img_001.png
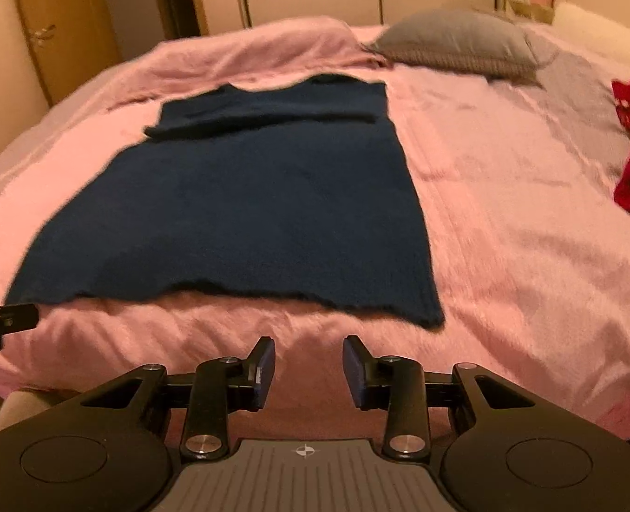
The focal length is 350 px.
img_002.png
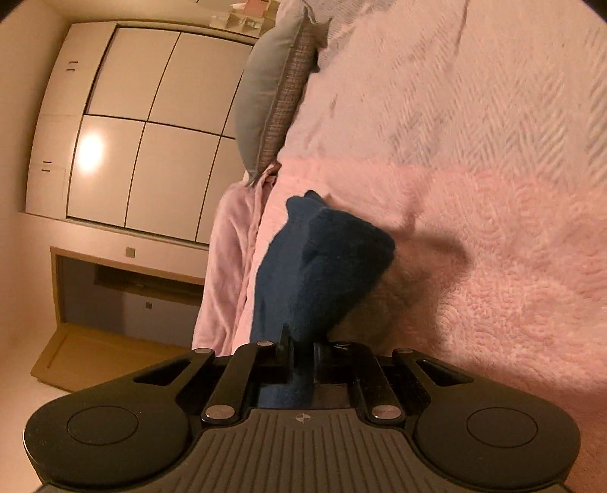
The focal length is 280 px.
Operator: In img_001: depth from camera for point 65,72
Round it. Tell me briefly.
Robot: Roughly 1.34 metres from the viewpoint.
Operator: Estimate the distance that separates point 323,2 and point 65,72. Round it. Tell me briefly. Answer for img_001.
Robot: 1.56 metres
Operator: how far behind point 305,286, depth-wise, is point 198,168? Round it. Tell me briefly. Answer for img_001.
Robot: Roughly 0.15 metres.
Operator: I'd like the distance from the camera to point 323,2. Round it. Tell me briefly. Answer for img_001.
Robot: Maybe 1.66 metres.
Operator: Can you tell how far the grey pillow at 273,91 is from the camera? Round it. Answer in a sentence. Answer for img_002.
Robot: The depth is 0.50 metres.
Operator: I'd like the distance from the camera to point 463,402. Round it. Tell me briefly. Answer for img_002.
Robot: 0.05 metres.
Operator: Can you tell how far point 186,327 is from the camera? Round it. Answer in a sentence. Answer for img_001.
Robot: I'd estimate 0.24 metres.
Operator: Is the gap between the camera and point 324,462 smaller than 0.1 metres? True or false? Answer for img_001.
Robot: True
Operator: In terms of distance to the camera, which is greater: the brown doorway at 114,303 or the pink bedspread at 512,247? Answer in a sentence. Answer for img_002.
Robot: My answer is the brown doorway.
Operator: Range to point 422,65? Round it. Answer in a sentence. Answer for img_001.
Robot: It's roughly 0.70 metres from the lens.
